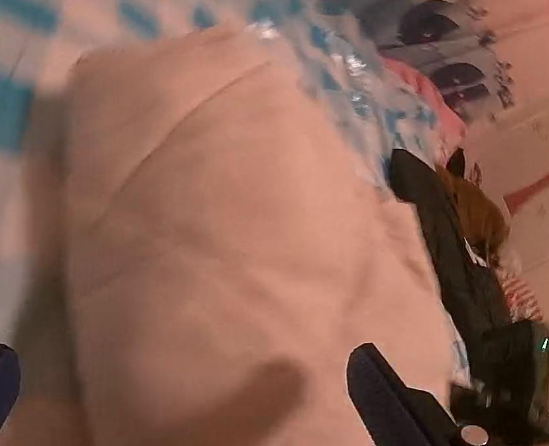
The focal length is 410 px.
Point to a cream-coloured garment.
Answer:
(235, 265)

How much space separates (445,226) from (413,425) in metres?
0.91

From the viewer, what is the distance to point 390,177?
893mm

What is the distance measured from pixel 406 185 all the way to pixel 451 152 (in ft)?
2.65

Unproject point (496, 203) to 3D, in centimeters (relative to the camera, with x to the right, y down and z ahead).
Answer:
(103.8, -9.1, 168.7)

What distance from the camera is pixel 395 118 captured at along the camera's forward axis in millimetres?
1042

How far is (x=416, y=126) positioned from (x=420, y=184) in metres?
0.40

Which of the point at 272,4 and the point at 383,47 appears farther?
the point at 383,47

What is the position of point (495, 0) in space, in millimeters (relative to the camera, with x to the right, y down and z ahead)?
(800, -734, 1094)

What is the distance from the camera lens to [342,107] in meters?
0.79

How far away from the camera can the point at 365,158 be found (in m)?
0.81

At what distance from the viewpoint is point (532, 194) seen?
5.247ft

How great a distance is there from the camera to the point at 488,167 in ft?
5.71

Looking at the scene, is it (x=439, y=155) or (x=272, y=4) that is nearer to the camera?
(x=272, y=4)

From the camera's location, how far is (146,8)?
376mm

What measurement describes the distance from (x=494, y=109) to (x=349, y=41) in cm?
107.3

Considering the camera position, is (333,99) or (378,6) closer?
(333,99)

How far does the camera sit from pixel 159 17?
394mm
